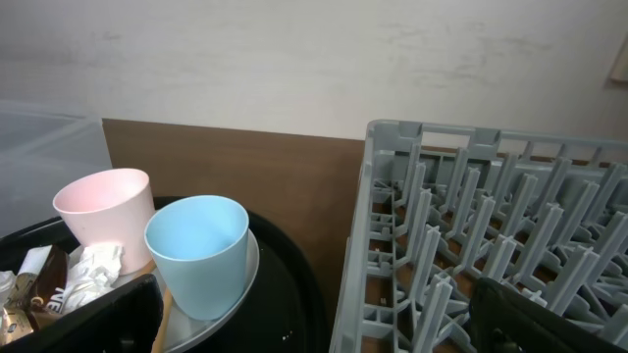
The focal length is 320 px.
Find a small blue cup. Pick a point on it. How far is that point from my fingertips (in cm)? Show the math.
Where the fingertips would meet: at (310, 292), depth ≈ 9.5 cm
Small blue cup: at (197, 229), depth ≈ 27.8 cm
Forward = object depth - fingertip depth = 27.8 - 9.5 = 18.3 cm
Right of the fingertips ≈ -9.9 cm
Down from the fingertips ≈ 1.3 cm
Straight-line distance = sqrt(forward^2 + right^2 + down^2) = sqrt(18.3^2 + (-9.9)^2 + 1.3^2) = 20.8 cm
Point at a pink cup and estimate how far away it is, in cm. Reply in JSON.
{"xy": [101, 211], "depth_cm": 25.8}
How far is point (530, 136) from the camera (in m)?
0.39
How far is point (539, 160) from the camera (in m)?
0.43
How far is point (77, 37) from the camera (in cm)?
63.2
